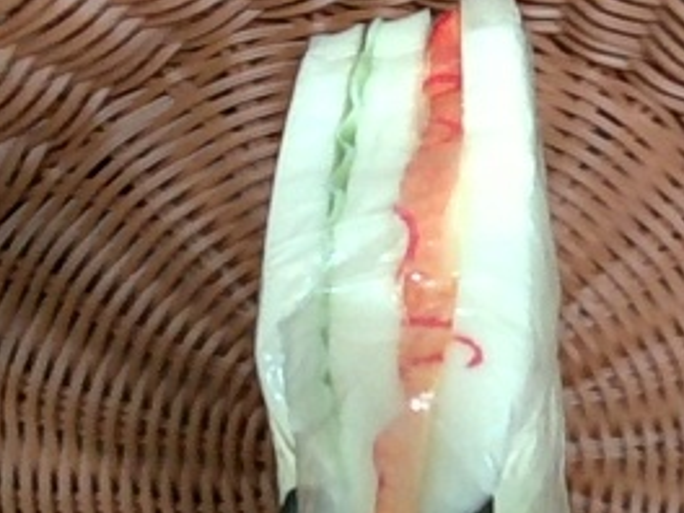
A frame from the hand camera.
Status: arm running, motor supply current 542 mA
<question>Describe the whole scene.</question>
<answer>A sandwich with white bread, a thin green layer and an orange filling with red strands is wrapped in clear plastic. It rests in a woven brown wicker basket that fills the background. Small dark shapes, likely the gripper's tips, show at the bottom edge.</answer>
<question>From the camera's point of view, is the wrapped sandwich at pixel (413, 262) or pixel (242, 198) farther away?</question>
<answer>pixel (242, 198)</answer>
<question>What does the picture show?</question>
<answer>A sandwich in clear wrapping sits in a brown wicker basket.</answer>
<question>Determine whether pixel (275, 358) is positioned farther from the camera than pixel (674, 415). Yes or no?</question>
<answer>no</answer>
<question>Looking at this photo, would you say pixel (568, 172) is nearer to the camera than pixel (452, 34)? Yes or no?</question>
<answer>no</answer>
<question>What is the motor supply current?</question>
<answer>542 mA</answer>
